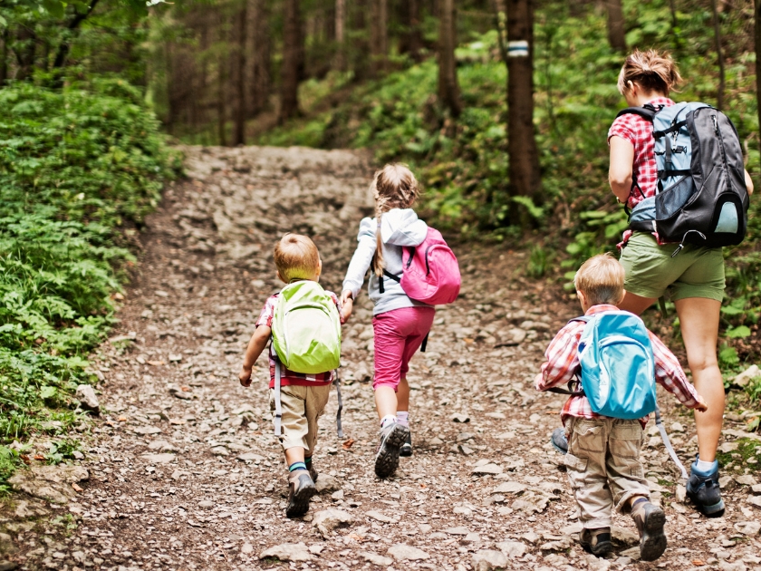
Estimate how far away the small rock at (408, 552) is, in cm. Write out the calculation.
Endpoints: (388, 548), (428, 558)
Physical span ≈ 20.1 cm
Span in the image = √((428 - 388)² + (558 - 548)²) = 41 px
Focal length ≈ 690 px
Distance from the camera = focal length × physical span / span in the image = 690 × 20.1 / 41 = 338.3 cm
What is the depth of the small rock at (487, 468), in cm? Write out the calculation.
Endpoints: (472, 469), (503, 469)
Physical span ≈ 20.1 cm
Span in the image = 503 - 472 = 31 px
Distance from the camera = focal length × physical span / span in the image = 690 × 20.1 / 31 = 447.4 cm
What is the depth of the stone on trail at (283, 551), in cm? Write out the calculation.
Endpoints: (259, 556), (313, 556)
Physical span ≈ 26.0 cm
Span in the image = 313 - 259 = 54 px
Distance from the camera = focal length × physical span / span in the image = 690 × 26.0 / 54 = 332.2 cm
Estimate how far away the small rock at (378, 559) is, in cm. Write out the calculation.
Endpoints: (359, 553), (391, 564)
Physical span ≈ 16.3 cm
Span in the image = √((391 - 359)² + (564 - 553)²) = 34 px
Distance from the camera = focal length × physical span / span in the image = 690 × 16.3 / 34 = 330.8 cm
